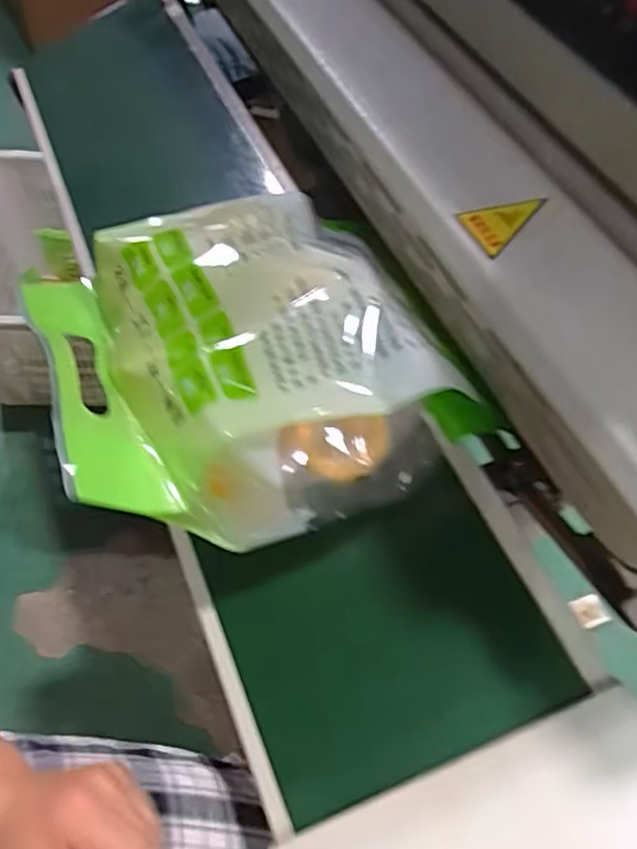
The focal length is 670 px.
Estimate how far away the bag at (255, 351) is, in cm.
41.5
